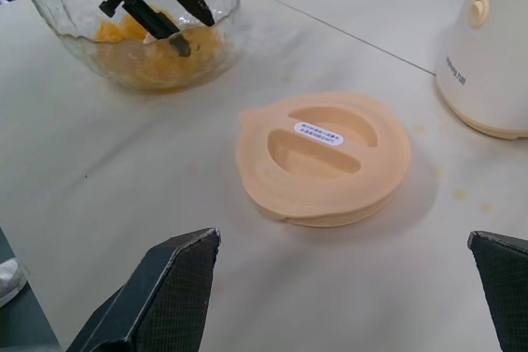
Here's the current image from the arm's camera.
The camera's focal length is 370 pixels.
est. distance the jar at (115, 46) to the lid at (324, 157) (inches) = 7
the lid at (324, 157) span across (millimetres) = 122
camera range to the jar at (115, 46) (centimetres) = 28
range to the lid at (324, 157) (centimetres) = 27
